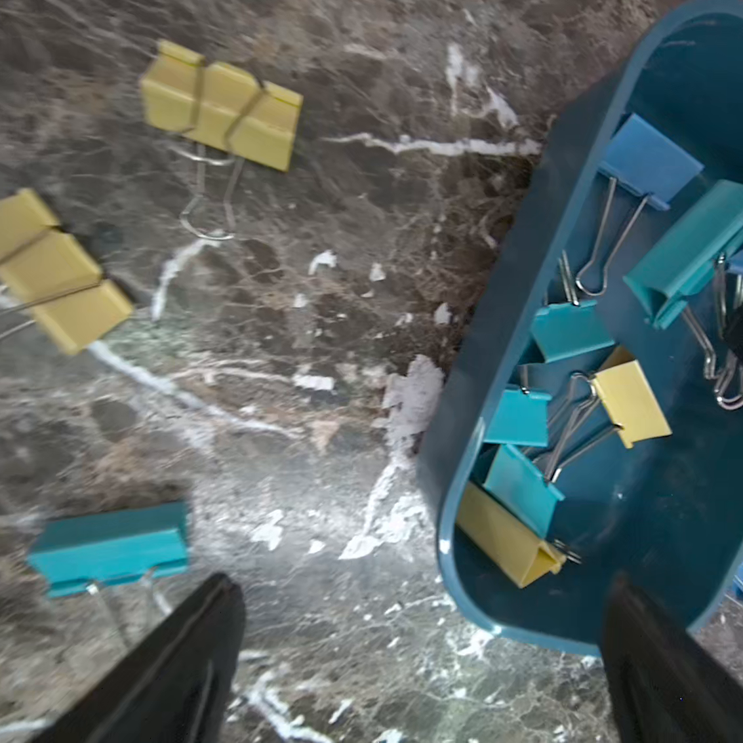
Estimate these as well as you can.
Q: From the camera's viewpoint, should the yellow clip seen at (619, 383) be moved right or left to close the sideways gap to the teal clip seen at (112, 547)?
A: left
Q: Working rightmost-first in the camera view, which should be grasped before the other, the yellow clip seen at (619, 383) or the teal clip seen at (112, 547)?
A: the yellow clip
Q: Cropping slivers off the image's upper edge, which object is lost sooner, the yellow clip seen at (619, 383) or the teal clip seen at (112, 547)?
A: the yellow clip
